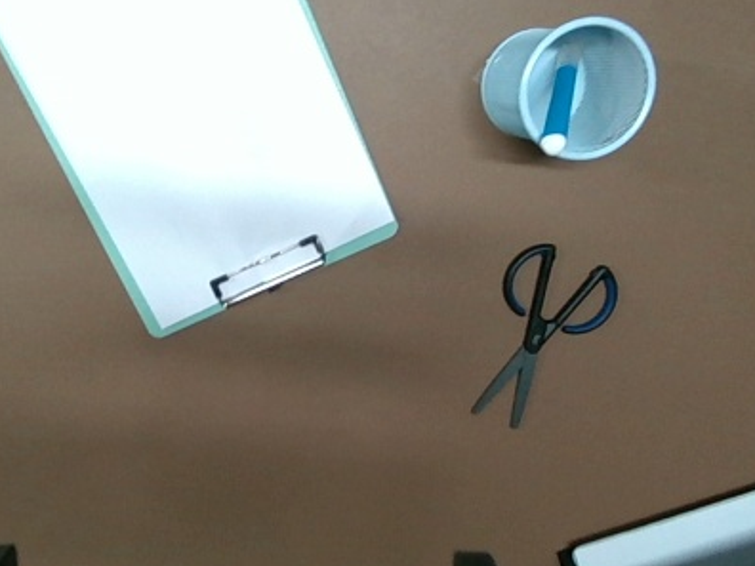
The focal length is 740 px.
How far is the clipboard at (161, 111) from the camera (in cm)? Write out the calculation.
Real size: about 22.0 cm
Endpoints: (61, 161), (319, 33)
Size in the image = sqrt((319 - 61)^2 + (161 - 33)^2) = 288 px
Distance = focal length * real size / size in the image = 740 * 22.0 / 288 = 56.5 cm
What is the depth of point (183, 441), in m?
0.64
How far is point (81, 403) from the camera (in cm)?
63.0
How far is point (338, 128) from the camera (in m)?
0.57
